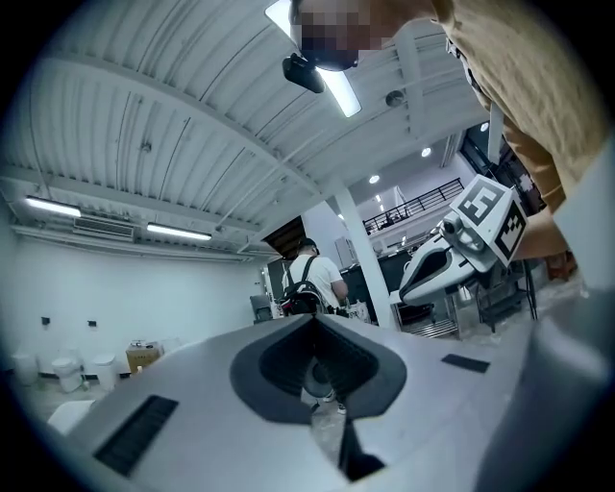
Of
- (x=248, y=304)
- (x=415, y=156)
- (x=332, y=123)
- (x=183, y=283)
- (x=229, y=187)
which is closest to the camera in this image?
(x=332, y=123)

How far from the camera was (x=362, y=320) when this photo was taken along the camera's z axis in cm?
153.5

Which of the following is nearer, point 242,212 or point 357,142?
point 357,142

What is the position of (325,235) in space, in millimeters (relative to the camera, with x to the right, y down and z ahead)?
(341, -223, 3369)

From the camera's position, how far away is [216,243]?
3.484 m

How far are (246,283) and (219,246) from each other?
1.410 meters

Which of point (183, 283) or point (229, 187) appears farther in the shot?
point (183, 283)

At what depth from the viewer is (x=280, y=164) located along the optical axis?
1673 millimetres

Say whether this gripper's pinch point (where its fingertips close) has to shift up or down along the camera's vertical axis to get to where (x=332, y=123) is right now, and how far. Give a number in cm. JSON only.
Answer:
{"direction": "up", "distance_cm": 158.1}

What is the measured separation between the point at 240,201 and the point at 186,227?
1.579 m

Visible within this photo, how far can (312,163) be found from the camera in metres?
2.089

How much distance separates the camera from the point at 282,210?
2837mm

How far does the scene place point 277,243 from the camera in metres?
3.862

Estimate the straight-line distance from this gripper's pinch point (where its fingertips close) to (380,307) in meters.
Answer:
2.019

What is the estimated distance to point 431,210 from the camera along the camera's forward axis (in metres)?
5.710

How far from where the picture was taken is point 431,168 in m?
5.471

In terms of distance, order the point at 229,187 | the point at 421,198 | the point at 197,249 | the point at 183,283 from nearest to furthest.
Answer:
the point at 229,187
the point at 183,283
the point at 197,249
the point at 421,198

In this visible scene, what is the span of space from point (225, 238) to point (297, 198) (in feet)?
7.130

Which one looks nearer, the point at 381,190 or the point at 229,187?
the point at 229,187

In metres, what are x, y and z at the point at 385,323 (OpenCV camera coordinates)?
(0.988, 1.030, 1.652)

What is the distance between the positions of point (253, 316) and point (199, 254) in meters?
2.369

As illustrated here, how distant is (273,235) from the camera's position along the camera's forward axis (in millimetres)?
3667

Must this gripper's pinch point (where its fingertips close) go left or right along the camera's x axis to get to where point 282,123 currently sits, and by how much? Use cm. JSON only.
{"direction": "left", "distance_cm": 33.0}

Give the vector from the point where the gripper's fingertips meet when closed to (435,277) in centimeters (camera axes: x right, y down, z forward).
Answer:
(15.1, -1.3, 3.8)

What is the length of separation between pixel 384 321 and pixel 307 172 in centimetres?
250.0

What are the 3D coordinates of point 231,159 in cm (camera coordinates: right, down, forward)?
(-104.5, -113.7, 159.8)

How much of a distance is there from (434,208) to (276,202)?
7.310m
